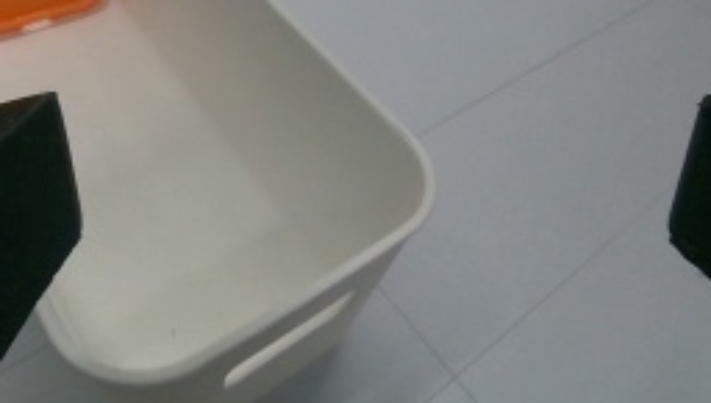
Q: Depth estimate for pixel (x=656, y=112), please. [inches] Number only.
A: 12.9
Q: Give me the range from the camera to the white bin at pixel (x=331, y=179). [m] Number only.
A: 0.200
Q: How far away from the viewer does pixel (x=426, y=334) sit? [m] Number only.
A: 0.233
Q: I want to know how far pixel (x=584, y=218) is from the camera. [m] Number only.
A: 0.278
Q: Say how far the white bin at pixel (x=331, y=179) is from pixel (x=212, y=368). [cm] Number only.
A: 8.6
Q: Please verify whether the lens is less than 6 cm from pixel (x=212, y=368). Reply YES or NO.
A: NO
